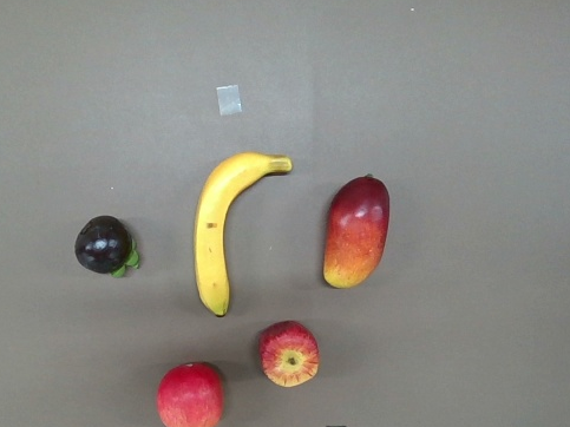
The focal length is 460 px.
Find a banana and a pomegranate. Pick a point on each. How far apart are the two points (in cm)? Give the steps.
Banana: at (243, 169), depth ≈ 47.8 cm
Pomegranate: at (190, 391), depth ≈ 49.1 cm
Difference in the image plane ≈ 24.2 cm
Depth difference = 49.1 − 47.8 = 1.3 cm
Distance = √(difference in the image plane² + depth difference²) = √(24.2² + 1.3²) = 24.2 cm
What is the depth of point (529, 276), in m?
0.523
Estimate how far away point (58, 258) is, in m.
0.535
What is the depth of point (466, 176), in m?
0.506
